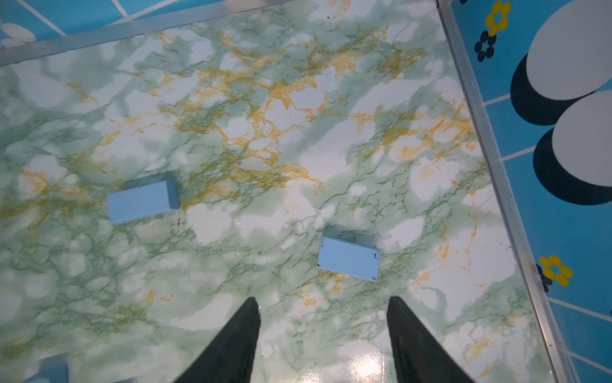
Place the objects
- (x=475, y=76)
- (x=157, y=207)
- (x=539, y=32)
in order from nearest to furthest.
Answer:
(x=157, y=207), (x=539, y=32), (x=475, y=76)

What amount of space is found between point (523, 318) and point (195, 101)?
0.418m

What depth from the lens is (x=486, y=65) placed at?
0.957 ft

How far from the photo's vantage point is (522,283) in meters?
0.229

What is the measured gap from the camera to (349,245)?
213mm

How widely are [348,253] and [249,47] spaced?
247 mm

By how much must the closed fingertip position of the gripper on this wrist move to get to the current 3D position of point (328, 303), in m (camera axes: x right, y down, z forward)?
(0.011, 0.061, 0.126)

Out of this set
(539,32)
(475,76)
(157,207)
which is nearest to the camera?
(157,207)

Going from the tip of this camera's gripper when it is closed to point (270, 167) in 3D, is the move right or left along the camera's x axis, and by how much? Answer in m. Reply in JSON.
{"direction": "left", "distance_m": 0.053}

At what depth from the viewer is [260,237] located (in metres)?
0.227

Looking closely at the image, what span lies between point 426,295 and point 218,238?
22.5 cm

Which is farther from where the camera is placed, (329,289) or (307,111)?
(307,111)

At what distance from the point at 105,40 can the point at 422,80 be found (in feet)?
1.236

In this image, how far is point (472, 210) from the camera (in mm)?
237

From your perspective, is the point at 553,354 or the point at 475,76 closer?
the point at 553,354

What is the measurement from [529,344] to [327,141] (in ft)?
0.950

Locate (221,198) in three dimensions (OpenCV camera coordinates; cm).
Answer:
(-10.4, 1.1, 23.1)

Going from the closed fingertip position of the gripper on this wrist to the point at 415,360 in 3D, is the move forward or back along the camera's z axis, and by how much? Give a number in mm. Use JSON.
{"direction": "back", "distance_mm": 31}

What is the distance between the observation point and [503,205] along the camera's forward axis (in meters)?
0.243

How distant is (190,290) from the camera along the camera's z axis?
21.9cm

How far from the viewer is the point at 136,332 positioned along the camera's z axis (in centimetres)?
21.3

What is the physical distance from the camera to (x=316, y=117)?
24.5 centimetres

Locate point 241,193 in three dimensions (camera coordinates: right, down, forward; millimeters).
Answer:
(-83, 6, 232)

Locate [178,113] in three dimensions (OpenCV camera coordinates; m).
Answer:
(-0.158, -0.078, 0.242)

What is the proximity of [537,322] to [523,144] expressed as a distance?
19.2cm

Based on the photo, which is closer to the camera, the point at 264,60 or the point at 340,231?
the point at 340,231

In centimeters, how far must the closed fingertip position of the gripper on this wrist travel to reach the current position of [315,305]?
14.0
